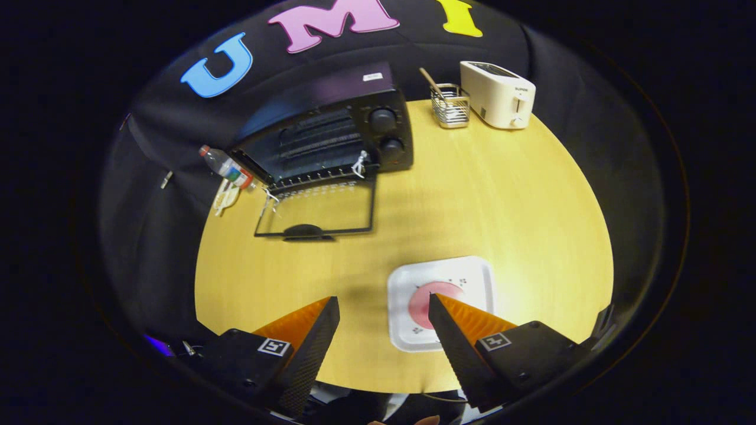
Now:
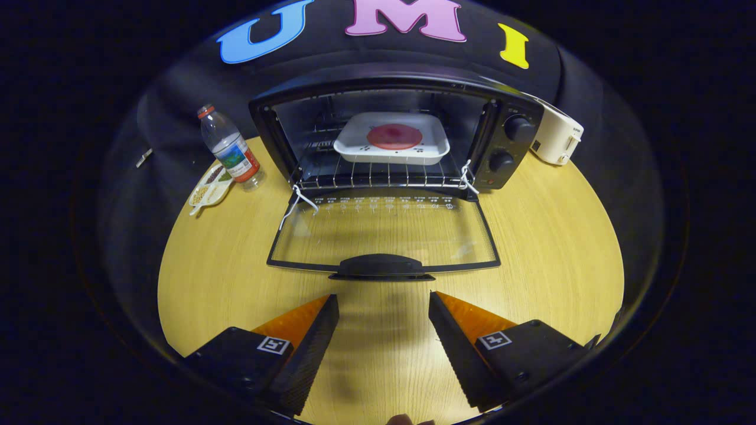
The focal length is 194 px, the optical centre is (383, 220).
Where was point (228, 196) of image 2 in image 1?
[239, 198]
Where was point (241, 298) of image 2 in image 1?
[247, 261]
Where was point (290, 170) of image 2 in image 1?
[263, 178]
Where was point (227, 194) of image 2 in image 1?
[238, 197]
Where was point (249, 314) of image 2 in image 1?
[251, 270]
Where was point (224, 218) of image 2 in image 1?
[237, 213]
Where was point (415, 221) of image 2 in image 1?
[339, 201]
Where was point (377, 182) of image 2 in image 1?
[314, 177]
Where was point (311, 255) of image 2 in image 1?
[281, 229]
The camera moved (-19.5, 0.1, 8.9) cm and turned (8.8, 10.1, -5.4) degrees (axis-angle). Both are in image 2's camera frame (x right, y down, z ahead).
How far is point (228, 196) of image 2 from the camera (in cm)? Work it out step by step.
Match in image 1: (239, 198)
Lens distortion: too large to triangulate
Depth by eye: about 32.4 cm
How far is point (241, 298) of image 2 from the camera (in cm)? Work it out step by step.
Match in image 1: (247, 261)
Lens distortion: too large to triangulate
Depth by eye: about 20.7 cm
